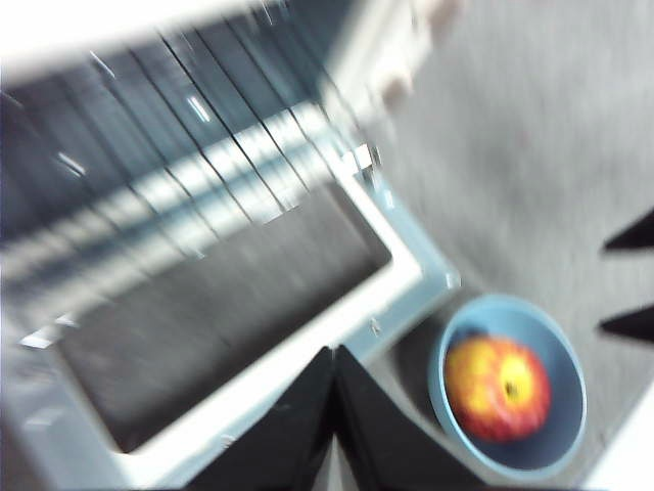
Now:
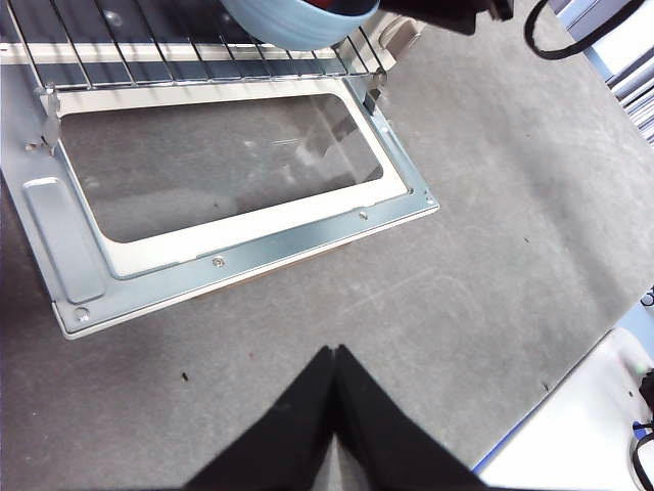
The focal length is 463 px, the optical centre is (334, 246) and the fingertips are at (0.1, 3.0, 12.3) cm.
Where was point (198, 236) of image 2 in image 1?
[208, 416]
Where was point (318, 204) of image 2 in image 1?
[326, 321]
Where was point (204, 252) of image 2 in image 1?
[213, 435]
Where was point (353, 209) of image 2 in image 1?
[363, 318]
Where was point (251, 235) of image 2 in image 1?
[260, 394]
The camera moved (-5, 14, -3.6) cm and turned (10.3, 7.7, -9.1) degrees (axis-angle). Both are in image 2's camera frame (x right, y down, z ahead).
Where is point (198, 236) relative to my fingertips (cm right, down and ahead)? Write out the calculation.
In image 1: (208, 416)
Lens distortion: small
Without the rotation = (208, 416) rotated by (-10.3, -7.7, 9.1) degrees = (87, 499)
Disparity in y = 499 - 236 = 263 px
Pixels from centre = 499 - 246 = 253 px
Depth = (focal length * move down - pixels from centre * move ahead) / disparity = (463 * 14 - 253 * (-3.6)) / 263 = (6482 - (-910.8)) / 263 = 7392.8 / 263 = 28.1 cm
Right of the camera = (x - centre x) * depth / focal length = (198 - 334) * 28.1 / 463 = -8.3 cm
Down from the camera = (y - centre y) * depth / focal length = (236 - 246) * 28.1 / 463 = -0.6 cm
Offset = (right, down, depth) - fingertips = (-8.3, -0.6, 28.1) - (0.1, 3.0, 12.3) = (-8.4, -3.6, 15.8) cm
Between the fingers? no
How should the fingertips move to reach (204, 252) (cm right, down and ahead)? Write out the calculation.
In image 1: (213, 435)
Lens distortion: small
Without the rotation = (213, 435) rotated by (-10.3, -7.7, 9.1) degrees = (87, 523)
Disparity in y = 523 - 252 = 271 px
Pixels from centre = 523 - 246 = 277 px
Depth = (focal length * move down - pixels from centre * move ahead) / disparity = (463 * 14 - 277 * (-3.6)) / 271 = (6482 - (-997.2)) / 271 = 7479.2 / 271 = 27.6 cm
Right of the camera = (x - centre x) * depth / focal length = (204 - 334) * 27.6 / 463 = -7.7 cm
Down from the camera = (y - centre y) * depth / focal length = (252 - 246) * 27.6 / 463 = 0.4 cm
Offset = (right, down, depth) - fingertips = (-7.7, 0.4, 27.6) - (0.1, 3.0, 12.3) = (-7.8, -2.6, 15.3) cm
Between the fingers? no
